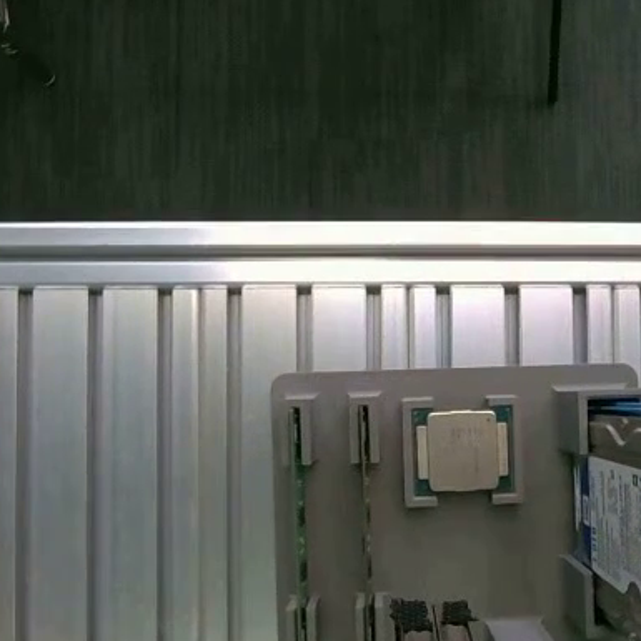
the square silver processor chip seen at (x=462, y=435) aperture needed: 3.9 centimeters.
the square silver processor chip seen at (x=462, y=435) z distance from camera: 35.5 centimeters.
